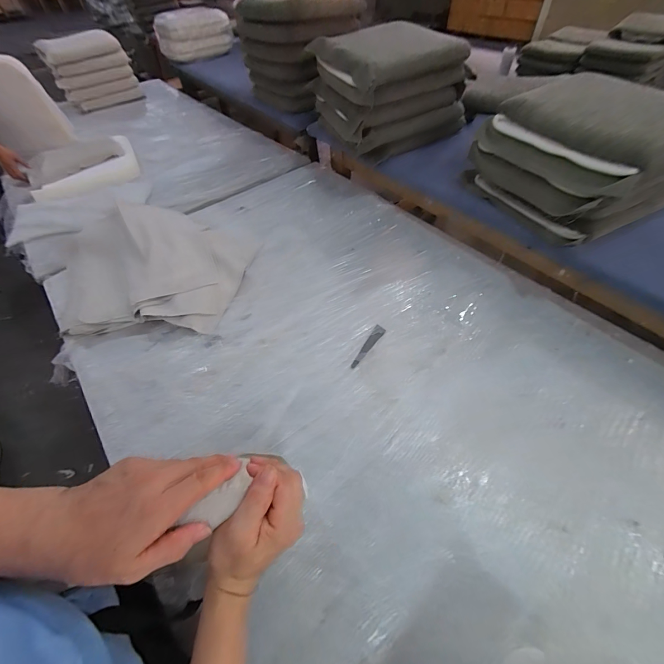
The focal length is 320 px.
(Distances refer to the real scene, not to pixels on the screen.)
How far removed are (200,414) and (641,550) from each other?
0.920 m

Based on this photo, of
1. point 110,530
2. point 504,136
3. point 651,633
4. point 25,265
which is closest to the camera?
point 110,530

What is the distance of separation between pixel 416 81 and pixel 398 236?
51.0cm

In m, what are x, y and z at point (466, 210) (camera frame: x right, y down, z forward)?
(0.469, -0.420, 1.129)

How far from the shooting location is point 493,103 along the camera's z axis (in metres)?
1.321

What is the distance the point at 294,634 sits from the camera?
54.4 centimetres

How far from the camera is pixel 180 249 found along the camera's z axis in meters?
1.076

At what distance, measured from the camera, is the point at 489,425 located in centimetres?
73.5

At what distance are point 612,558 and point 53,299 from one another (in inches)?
63.23

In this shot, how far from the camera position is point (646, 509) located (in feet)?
2.026

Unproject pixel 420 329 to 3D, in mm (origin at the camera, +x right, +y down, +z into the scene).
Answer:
(244, -7, 902)

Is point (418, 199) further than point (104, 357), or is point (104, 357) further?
point (418, 199)

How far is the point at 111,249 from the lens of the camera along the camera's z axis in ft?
3.679

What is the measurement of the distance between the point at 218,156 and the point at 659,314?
72.80 inches

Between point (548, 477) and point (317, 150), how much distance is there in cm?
158.3

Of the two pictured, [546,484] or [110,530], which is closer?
[110,530]

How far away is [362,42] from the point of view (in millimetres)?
1217

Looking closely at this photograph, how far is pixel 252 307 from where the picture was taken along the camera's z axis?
1.002 metres

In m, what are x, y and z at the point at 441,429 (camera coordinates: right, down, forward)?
(0.246, 0.218, 0.727)

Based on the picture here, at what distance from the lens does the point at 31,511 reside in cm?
27.0

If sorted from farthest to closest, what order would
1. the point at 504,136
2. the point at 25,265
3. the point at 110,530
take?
1. the point at 25,265
2. the point at 504,136
3. the point at 110,530

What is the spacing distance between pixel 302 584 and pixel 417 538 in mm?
225
